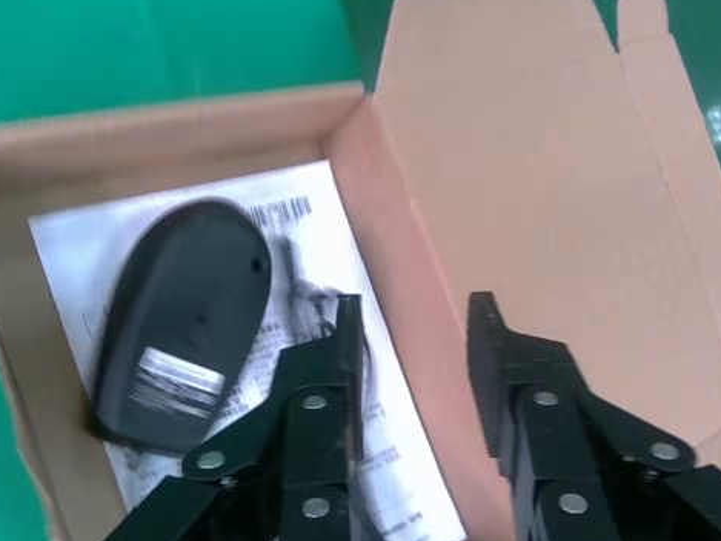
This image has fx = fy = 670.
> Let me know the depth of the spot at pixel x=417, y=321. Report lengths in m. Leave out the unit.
0.331
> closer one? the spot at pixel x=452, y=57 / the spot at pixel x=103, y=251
spot at pixel x=103, y=251
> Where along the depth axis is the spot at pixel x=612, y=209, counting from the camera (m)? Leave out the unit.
0.374
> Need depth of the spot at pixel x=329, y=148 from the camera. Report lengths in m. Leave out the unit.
0.352
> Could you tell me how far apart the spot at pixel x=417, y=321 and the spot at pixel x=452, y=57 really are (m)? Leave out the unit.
0.136
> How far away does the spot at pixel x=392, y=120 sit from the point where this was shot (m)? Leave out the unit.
0.319
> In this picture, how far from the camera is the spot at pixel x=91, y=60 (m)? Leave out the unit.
0.313
